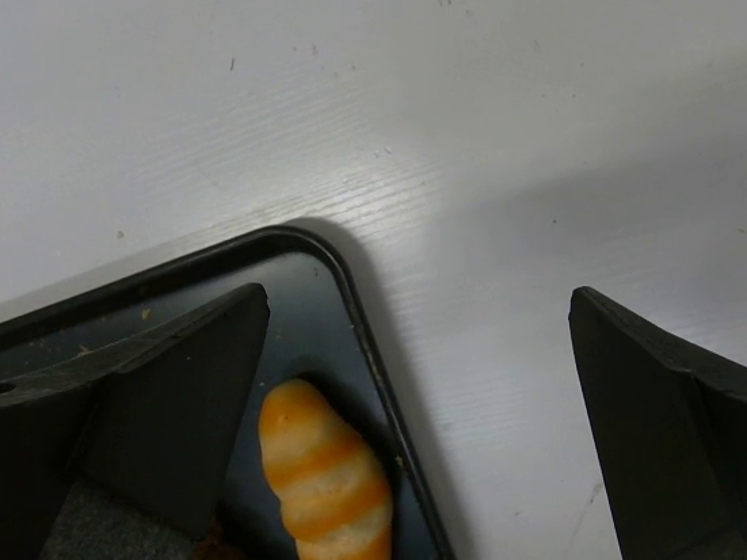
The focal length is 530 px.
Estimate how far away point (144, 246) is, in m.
0.30
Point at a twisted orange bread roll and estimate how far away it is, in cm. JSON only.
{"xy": [326, 477], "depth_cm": 26.8}
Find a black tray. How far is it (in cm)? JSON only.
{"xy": [320, 339], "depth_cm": 29.2}
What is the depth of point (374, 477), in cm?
27.8
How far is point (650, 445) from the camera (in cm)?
9.5
